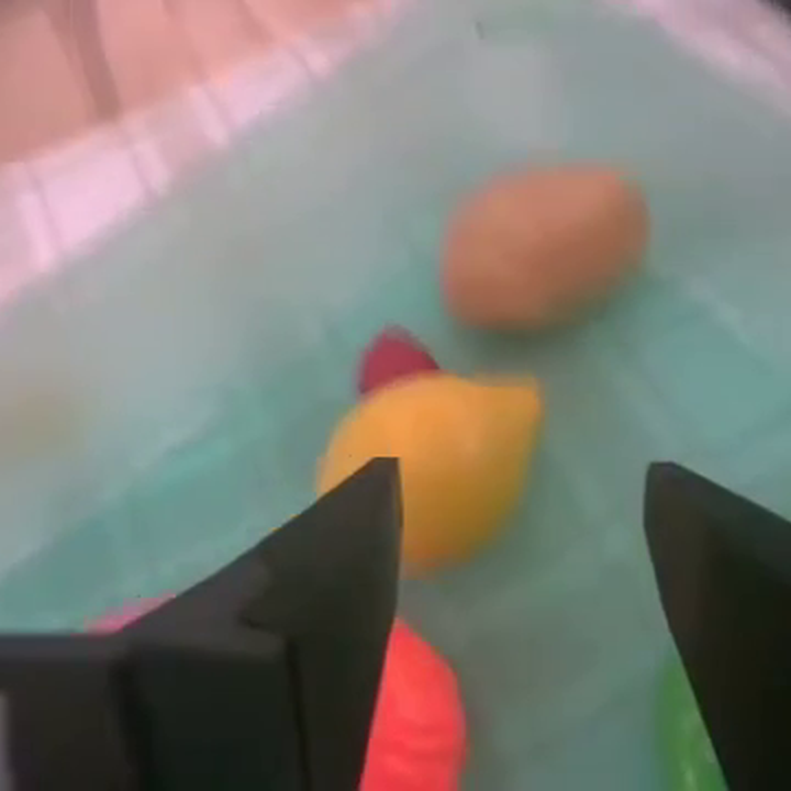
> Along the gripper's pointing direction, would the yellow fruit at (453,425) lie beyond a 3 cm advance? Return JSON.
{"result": true}
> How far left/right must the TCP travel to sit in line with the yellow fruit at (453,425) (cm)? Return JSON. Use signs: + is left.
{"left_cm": 1.1}
